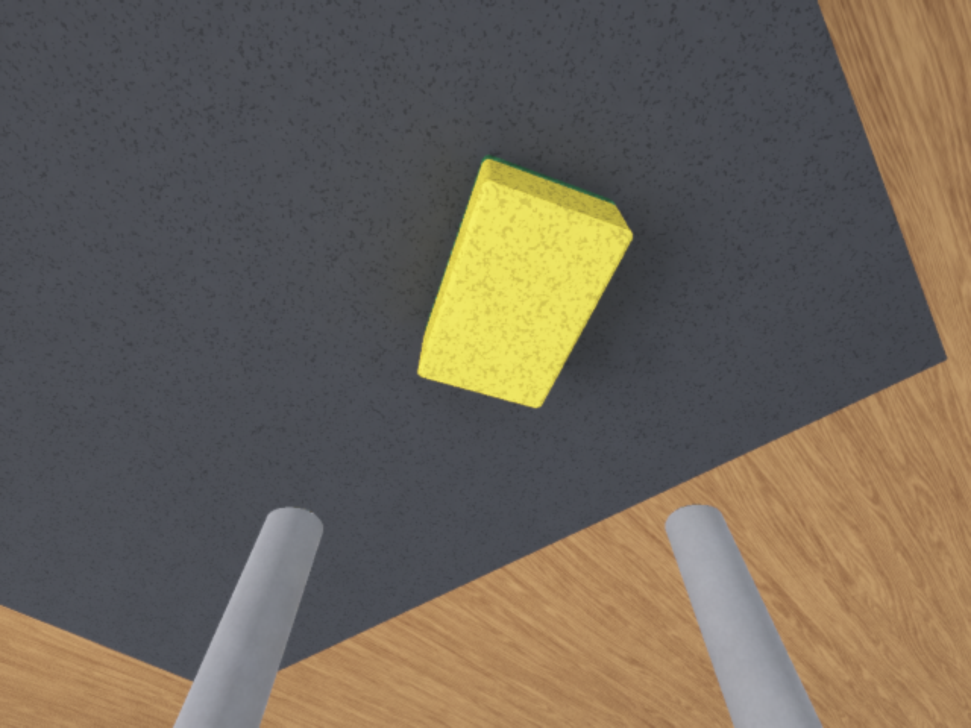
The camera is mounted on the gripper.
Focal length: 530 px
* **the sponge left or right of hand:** right
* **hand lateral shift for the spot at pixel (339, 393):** left: 8.7 cm
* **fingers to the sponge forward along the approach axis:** 11.2 cm
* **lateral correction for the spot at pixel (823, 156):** right
